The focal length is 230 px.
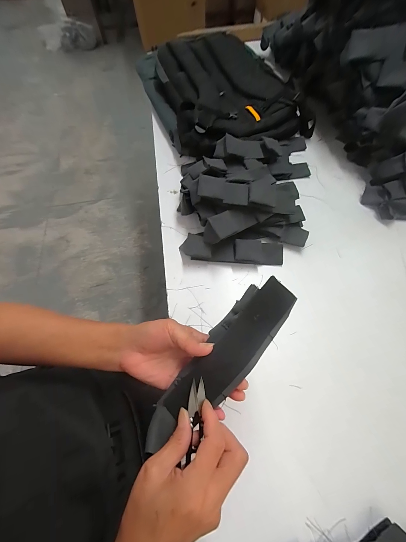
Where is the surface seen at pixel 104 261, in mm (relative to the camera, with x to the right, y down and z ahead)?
(-600, -59, 1423)

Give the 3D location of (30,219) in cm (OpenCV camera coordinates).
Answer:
(-127.8, -38.0, 172.5)

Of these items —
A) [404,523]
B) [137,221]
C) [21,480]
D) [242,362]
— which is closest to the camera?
[21,480]

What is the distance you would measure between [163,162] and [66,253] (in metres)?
1.204

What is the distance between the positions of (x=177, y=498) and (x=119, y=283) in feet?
4.169

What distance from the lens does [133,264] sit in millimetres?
1384

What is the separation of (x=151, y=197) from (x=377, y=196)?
1344 mm

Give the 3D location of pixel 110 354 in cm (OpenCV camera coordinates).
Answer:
(-10.4, 9.4, 26.2)

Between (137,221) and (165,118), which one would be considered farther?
(137,221)

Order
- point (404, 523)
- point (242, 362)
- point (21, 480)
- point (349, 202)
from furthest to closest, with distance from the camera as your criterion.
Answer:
point (349, 202)
point (404, 523)
point (242, 362)
point (21, 480)

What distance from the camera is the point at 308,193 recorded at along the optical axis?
0.538 meters

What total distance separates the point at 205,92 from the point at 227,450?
702 mm

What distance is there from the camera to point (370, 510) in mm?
315

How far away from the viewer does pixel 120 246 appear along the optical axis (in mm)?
1476

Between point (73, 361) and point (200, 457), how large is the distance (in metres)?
0.168

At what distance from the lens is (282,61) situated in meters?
0.765

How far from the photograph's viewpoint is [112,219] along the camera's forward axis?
1.587 meters

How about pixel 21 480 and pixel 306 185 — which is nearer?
pixel 21 480

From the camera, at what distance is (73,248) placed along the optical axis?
1.518 meters

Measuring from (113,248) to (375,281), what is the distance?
1366 mm

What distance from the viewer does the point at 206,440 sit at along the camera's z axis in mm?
196

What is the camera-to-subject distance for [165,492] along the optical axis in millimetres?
177

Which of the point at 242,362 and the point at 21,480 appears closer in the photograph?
the point at 21,480
